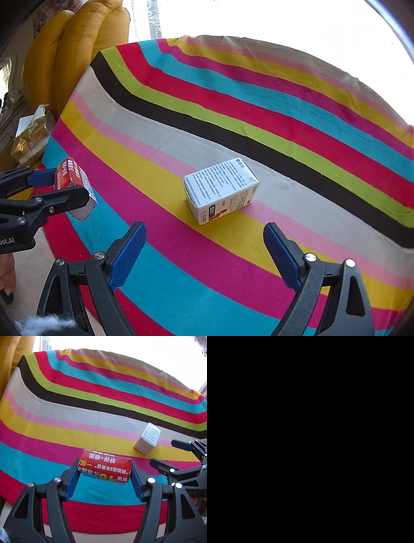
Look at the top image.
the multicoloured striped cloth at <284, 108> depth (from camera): 28.7cm
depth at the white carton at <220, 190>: 14.6cm
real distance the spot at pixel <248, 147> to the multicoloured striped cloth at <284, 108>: 15.0cm
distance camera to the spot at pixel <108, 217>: 17.2cm
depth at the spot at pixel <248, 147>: 24.2cm
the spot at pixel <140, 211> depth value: 17.9cm
